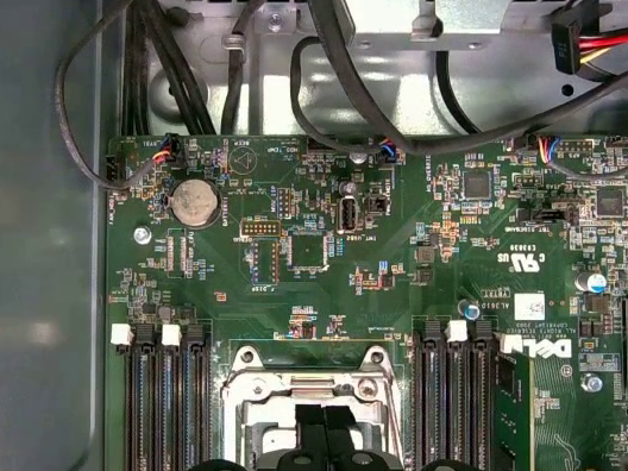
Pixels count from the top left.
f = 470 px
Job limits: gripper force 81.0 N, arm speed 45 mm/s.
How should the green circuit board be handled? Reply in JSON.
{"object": "green circuit board", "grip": "by the edges", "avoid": "touching chips and contacts", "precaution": "ground against static"}

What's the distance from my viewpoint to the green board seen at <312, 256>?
About 20.6 centimeters.

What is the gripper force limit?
The gripper force limit is 81.0 N.

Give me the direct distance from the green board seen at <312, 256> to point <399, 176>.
About 5.2 centimeters.

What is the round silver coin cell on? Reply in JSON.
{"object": "round silver coin cell", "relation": "on", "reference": "green circuit board"}

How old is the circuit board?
Can't tell from the photo.

